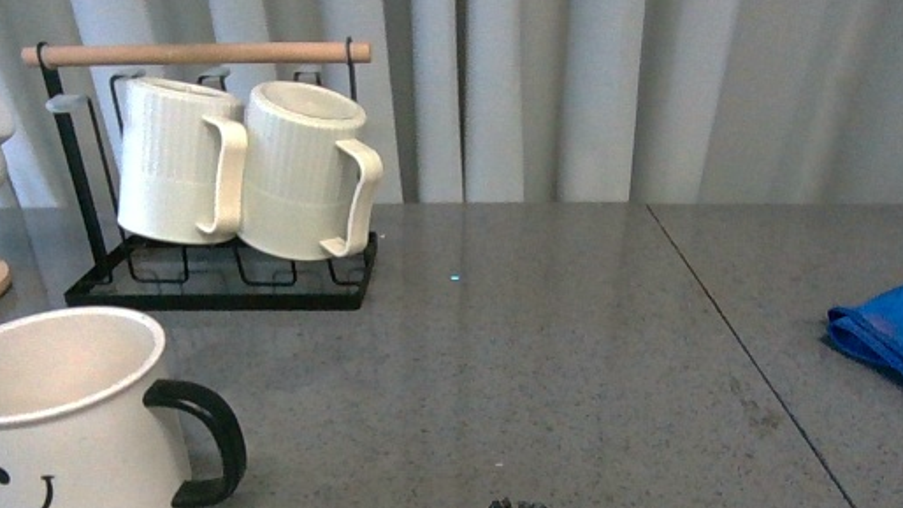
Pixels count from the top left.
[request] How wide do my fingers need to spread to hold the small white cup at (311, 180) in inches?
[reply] 3.4 inches
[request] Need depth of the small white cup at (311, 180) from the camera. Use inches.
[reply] 17.6 inches
